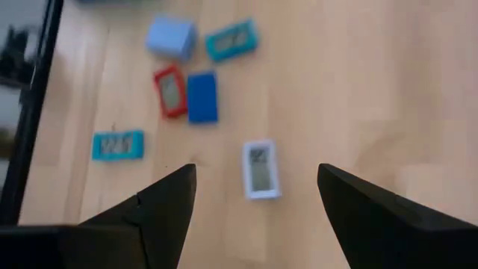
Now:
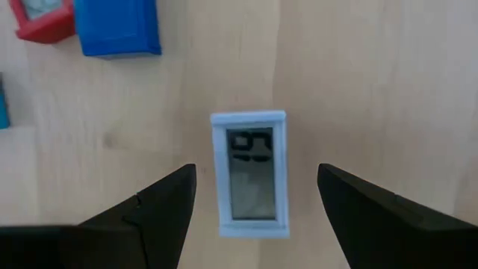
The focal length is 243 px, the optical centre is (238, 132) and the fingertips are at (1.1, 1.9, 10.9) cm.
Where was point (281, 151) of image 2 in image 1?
[272, 157]
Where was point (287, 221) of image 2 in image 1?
[277, 190]
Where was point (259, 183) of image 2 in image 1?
[263, 172]
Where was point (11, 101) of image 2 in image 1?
[145, 144]
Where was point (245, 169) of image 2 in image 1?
[257, 166]
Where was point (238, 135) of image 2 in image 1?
[254, 150]
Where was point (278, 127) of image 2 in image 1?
[271, 147]
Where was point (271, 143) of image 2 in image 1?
[267, 154]
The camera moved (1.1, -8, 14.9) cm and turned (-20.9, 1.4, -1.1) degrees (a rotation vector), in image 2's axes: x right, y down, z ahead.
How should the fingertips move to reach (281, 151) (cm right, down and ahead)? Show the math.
Same point in image 1: (272, 157)
Lens distortion: small
With the camera's turn undone = (272, 157) rotated by (20.9, -1.4, 1.1) degrees = (267, 67)
Parallax in y = 67 − 151 = -84 px
Pixels from centre = 67 − 132 = -65 px
Depth = (focal length × move down − pixels from centre × move ahead) ÷ parallax = (243 × (-8) − (-65) × 14.9) ÷ (-84) = (-1944 − (-968.5)) ÷ (-84) = -975.5 ÷ (-84) = 11.6 cm
Right of the camera = (x − centre x) × depth ÷ focal length = (281 − 238) × 11.6 ÷ 243 = 2.1 cm
Down from the camera = (y − centre y) × depth ÷ focal length = (151 − 132) × 11.6 ÷ 243 = 0.9 cm
Offset = (right, down, depth) − fingertips = (2.1, 0.9, 11.6) − (1.1, 1.9, 10.9) = (1.0, -1.0, 0.7) cm
Between the fingers? maybe
